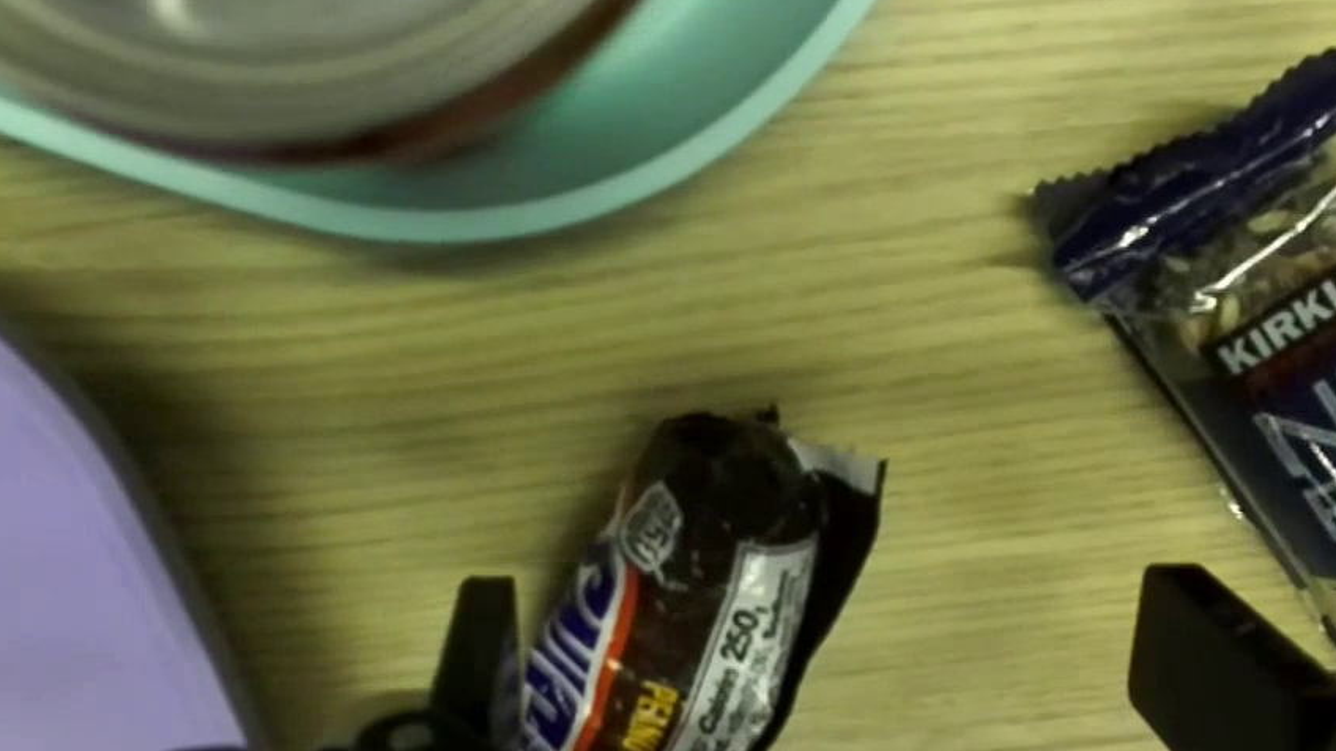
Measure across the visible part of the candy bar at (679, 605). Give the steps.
True span ≈ 3.4 cm
Endpoints: (582, 555), (804, 670)
Span in pixels = sqrt((804 - 582)^2 + (670 - 555)^2) = 250 px
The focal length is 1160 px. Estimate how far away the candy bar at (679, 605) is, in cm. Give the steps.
Distance = focal length * true span / span in pixels = 1160 * 3.4 / 250 = 15.8 cm
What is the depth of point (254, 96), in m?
0.155
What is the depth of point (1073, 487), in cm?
17.9
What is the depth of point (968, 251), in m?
0.168
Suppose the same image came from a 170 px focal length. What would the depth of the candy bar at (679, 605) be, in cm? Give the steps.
Distance = focal length * true span / span in pixels = 170 * 3.4 / 250 = 2.3 cm
